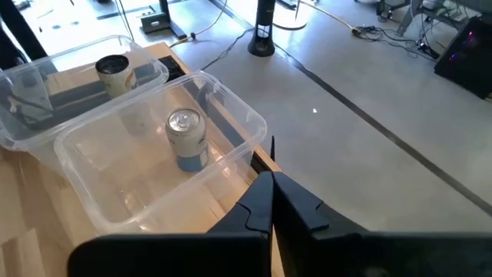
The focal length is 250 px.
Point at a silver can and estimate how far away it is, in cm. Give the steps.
Location: (187, 138)
Edge pixels: (170, 142), (205, 137)
Span in the image = √((205 - 170)² + (142 - 137)²) = 35 px
Real span ≈ 5.9 cm
Depth = focal length × real span / span in the image = 250 × 5.9 / 35 = 42.1 cm
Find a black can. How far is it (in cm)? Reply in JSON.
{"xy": [114, 73], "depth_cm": 42.6}
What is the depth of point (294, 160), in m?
1.540
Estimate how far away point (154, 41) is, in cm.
224.2
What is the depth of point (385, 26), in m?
2.690
